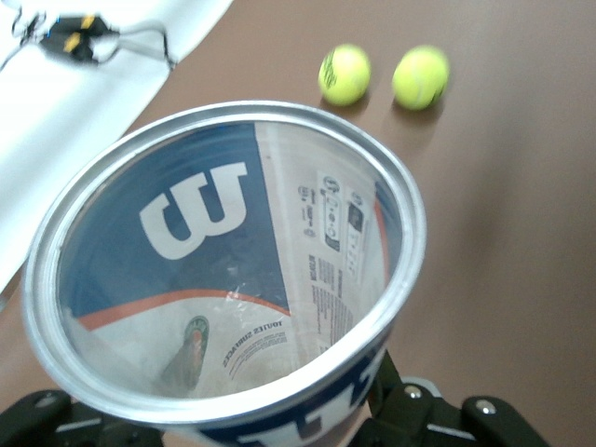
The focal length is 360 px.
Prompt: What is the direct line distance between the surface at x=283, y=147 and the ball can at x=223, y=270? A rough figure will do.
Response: 6 cm

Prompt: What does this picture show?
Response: A robot gripper is holding a clear Wilson can above a brown surface, with two yellow-green tennis balls lying beyond it.

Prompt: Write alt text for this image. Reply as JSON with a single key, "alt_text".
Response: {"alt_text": "Clear Wilson can with a metal rim between black gripper fingers, with two tennis balls on a brown surface behind it"}

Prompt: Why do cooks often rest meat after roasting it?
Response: So it keeps more of its juices

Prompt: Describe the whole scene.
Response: A clear can with a metal rim and a blue, white and orange printed label fills much of the view, with black gripper parts on either side of its lower end. Two tennis balls sit side by side on the brown surface near the top. At the upper left, dark cables with yellow-marked connectors lie on something white.

